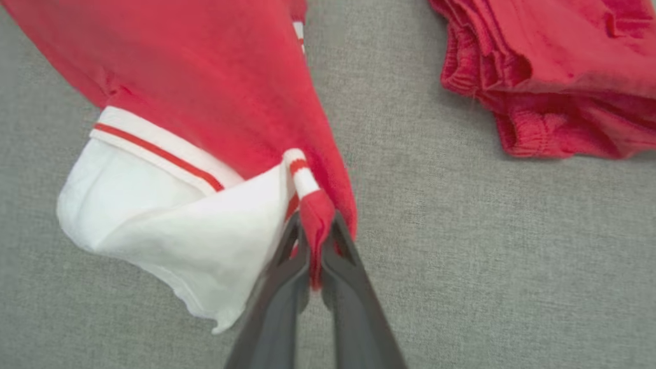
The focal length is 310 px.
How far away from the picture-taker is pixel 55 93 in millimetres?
183

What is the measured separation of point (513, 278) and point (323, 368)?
0.358 feet

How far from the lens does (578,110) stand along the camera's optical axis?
176 millimetres

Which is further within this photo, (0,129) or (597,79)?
(0,129)

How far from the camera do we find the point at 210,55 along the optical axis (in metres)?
0.130

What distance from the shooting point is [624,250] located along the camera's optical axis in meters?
0.175

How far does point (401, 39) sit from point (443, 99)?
0.169 feet

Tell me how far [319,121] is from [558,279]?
0.152m

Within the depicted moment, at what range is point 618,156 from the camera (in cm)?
19.3

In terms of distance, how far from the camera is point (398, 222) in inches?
6.84

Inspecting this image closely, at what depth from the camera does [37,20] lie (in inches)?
6.20

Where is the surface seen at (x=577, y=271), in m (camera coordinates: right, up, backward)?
(0.132, -0.046, -0.171)

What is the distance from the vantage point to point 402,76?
203 millimetres

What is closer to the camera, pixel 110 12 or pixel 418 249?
pixel 110 12

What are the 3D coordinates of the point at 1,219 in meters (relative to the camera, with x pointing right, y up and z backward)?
(-0.190, -0.020, -0.162)

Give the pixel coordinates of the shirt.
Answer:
(150, 218)

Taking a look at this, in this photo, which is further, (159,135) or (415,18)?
(415,18)
